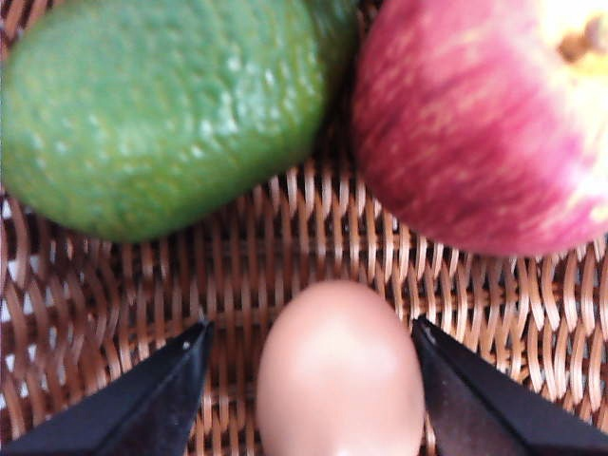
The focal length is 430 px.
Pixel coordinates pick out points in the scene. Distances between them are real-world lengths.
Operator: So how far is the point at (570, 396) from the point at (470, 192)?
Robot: 9.4 cm
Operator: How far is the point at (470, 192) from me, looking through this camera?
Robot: 6.9 cm
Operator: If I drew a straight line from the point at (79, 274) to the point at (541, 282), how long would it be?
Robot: 13.4 cm
